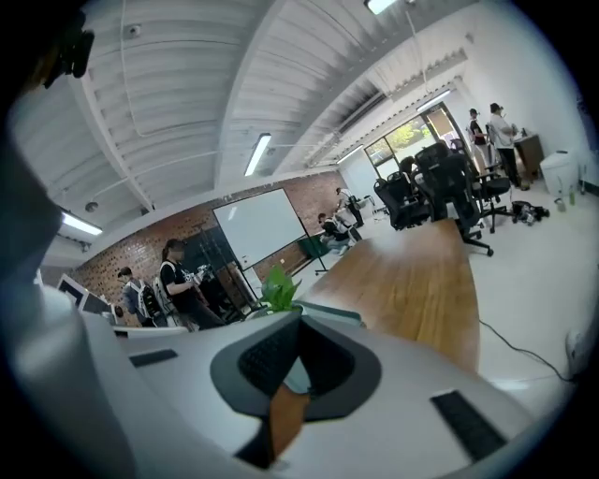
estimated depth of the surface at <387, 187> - 203.4 cm
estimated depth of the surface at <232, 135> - 204.4 cm
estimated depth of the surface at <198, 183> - 277.1 cm
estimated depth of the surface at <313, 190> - 465.5 cm
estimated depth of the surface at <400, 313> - 27.3 cm
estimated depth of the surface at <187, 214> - 268.0 cm
